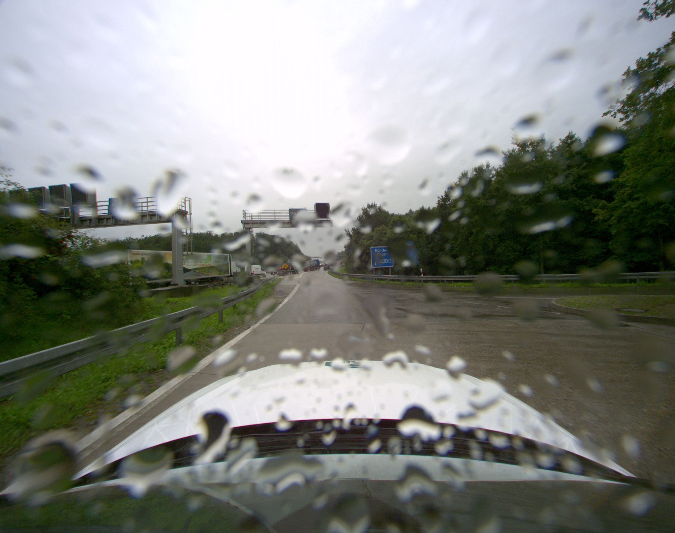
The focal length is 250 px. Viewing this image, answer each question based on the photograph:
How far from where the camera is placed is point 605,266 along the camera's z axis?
72.4 ft

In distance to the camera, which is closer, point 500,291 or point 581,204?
point 500,291

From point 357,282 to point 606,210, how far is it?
2149 cm

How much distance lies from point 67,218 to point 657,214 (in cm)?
2844

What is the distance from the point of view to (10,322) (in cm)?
464

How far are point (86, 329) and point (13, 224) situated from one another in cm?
249

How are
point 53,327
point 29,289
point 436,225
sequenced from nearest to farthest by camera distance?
point 29,289 < point 53,327 < point 436,225

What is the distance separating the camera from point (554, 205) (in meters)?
23.3

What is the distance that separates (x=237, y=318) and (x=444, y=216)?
37.6 meters

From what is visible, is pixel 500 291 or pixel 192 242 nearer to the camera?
pixel 500 291

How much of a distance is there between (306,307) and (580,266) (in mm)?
27977

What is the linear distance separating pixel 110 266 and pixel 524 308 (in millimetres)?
12095

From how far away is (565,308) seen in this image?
25.6 feet

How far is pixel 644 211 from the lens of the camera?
16718mm

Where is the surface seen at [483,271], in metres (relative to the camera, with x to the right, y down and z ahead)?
(19.79, 0.87, 35.25)

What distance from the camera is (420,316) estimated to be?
7461 mm

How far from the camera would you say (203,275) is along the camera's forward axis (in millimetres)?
28670

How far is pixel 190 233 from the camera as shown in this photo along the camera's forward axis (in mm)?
19053

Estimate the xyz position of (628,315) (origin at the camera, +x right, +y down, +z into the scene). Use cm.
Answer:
(732, 127, 645)

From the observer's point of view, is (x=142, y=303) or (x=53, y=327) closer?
(x=53, y=327)

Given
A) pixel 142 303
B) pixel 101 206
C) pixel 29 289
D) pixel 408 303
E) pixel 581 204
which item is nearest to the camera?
pixel 29 289

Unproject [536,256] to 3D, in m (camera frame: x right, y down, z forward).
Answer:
(19.96, -0.86, 25.99)

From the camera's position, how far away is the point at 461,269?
36645 millimetres
